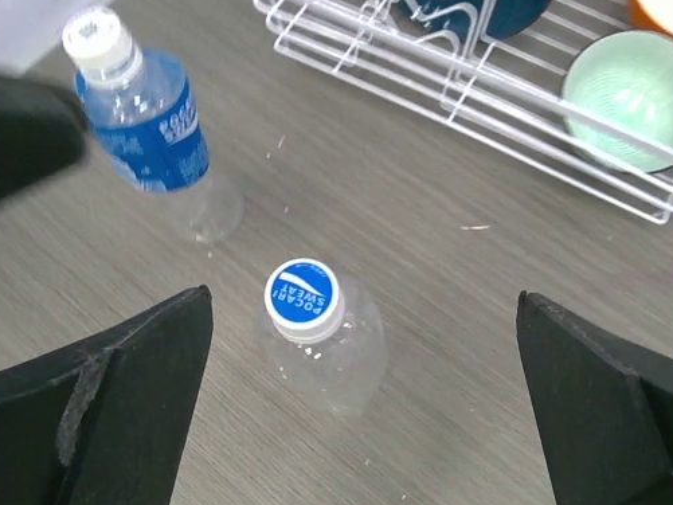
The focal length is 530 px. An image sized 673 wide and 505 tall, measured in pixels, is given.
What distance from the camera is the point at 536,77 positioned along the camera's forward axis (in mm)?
462

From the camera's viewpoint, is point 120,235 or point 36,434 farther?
point 120,235

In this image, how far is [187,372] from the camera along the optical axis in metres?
0.134

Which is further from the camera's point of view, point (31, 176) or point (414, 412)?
point (414, 412)

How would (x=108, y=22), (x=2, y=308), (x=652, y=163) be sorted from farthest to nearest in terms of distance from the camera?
(x=2, y=308), (x=652, y=163), (x=108, y=22)

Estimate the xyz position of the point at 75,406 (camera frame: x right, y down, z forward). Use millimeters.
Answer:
(-40, 24, 84)

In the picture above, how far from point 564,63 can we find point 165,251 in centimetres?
39.1

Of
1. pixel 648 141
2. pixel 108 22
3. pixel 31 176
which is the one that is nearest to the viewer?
pixel 31 176

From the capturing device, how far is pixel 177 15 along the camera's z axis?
1.722 ft

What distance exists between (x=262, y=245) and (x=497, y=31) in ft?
0.902

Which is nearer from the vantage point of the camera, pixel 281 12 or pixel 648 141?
pixel 648 141

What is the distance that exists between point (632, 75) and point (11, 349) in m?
0.530

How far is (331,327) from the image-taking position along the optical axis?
20.7 cm

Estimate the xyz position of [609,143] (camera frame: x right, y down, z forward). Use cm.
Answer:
(20.0, -8.0, 36.9)

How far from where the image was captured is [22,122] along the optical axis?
0.066m

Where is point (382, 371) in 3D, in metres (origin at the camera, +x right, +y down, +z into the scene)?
(0.035, 0.089, 0.397)

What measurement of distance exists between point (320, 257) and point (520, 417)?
19.6 cm

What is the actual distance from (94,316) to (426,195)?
0.935 ft

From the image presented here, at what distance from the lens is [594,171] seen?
1.273 feet

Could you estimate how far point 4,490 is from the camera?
69 millimetres

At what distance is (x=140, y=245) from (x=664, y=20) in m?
0.476

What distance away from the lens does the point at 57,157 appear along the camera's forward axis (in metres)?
0.073

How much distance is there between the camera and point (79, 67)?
0.874 feet
